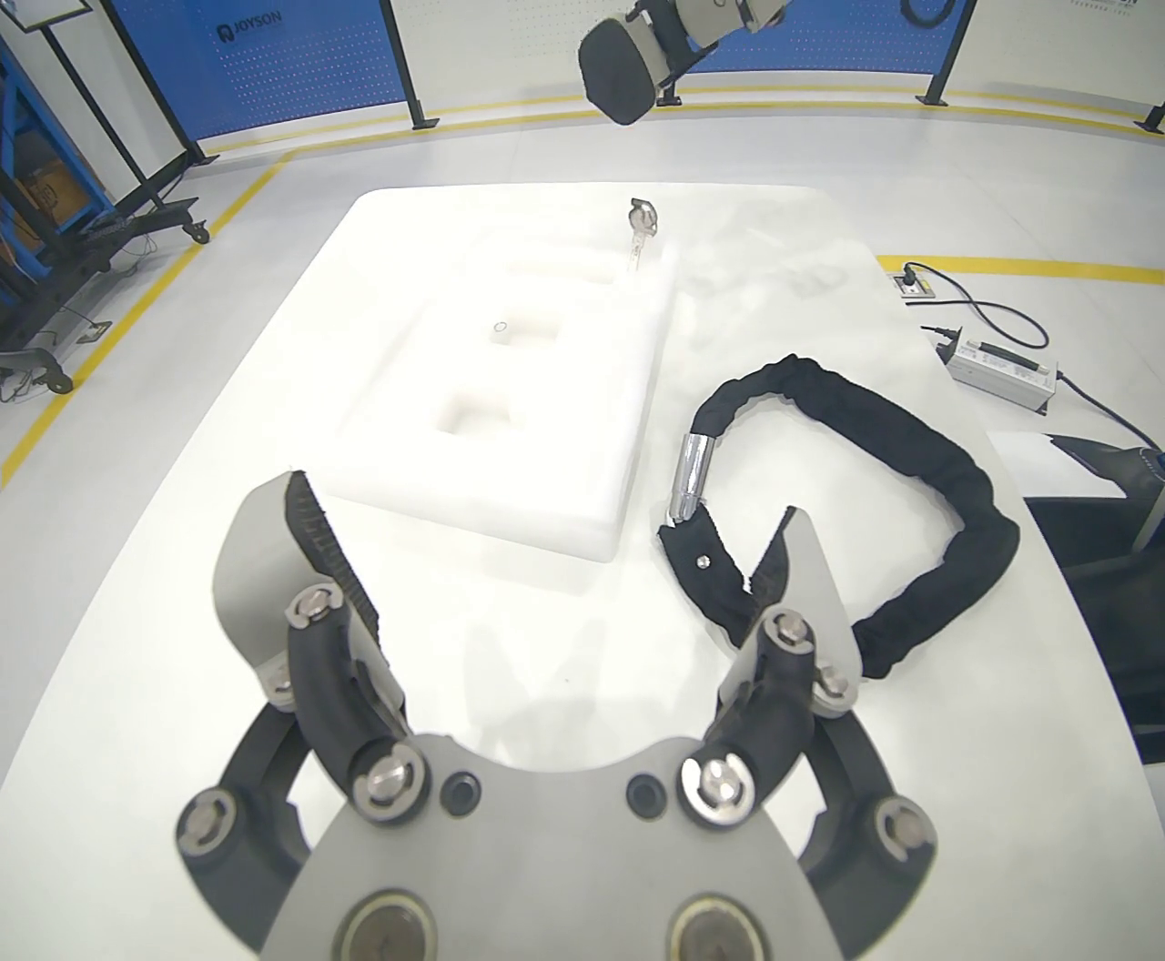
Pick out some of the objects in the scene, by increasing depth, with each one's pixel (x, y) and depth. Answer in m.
- white foam block: [511, 404]; 0.285 m
- silver key: [643, 217]; 0.367 m
- power socket: [920, 288]; 1.336 m
- blue partition panel: [814, 35]; 2.065 m
- blue partition panel: [220, 65]; 2.246 m

